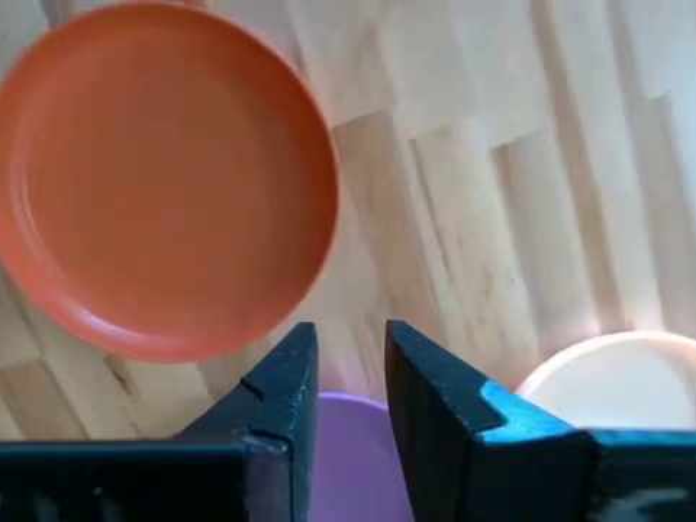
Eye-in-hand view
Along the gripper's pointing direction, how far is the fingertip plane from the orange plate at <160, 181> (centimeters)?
18.9
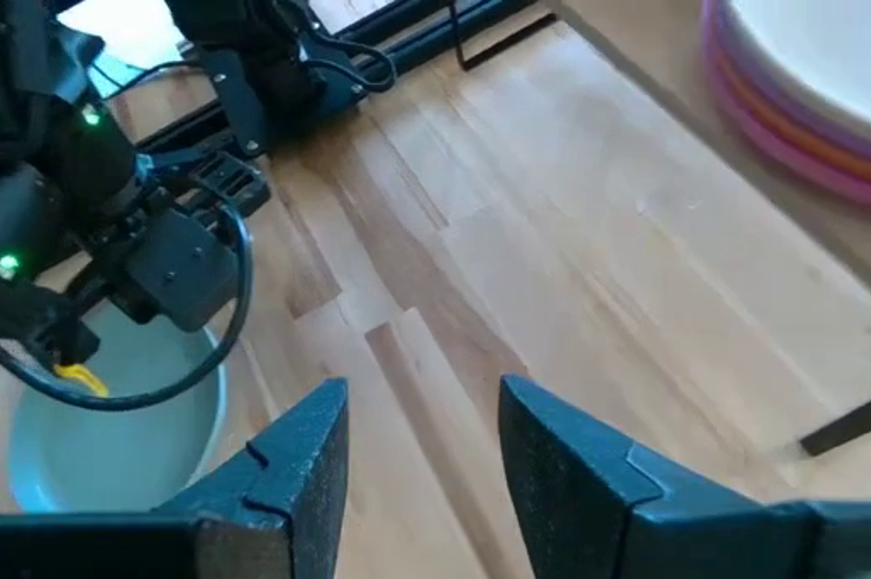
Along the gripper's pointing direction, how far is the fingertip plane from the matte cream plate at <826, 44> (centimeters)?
14.5
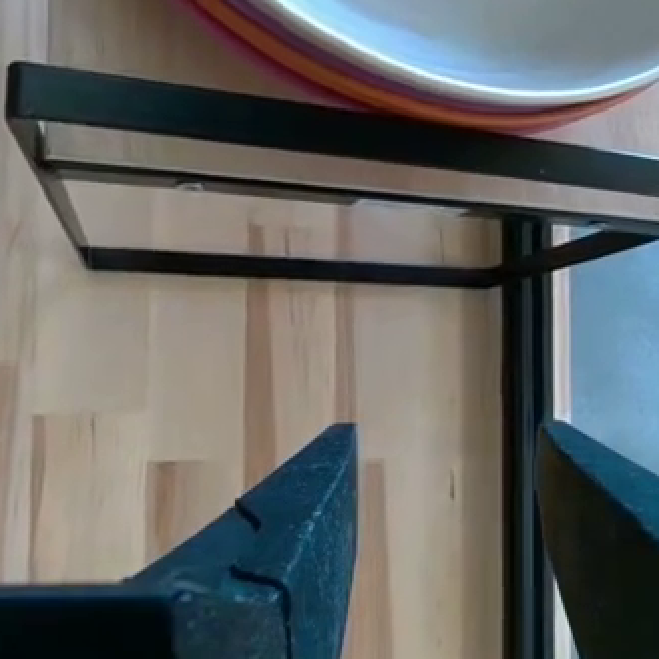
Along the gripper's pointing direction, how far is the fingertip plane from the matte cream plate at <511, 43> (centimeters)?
8.7
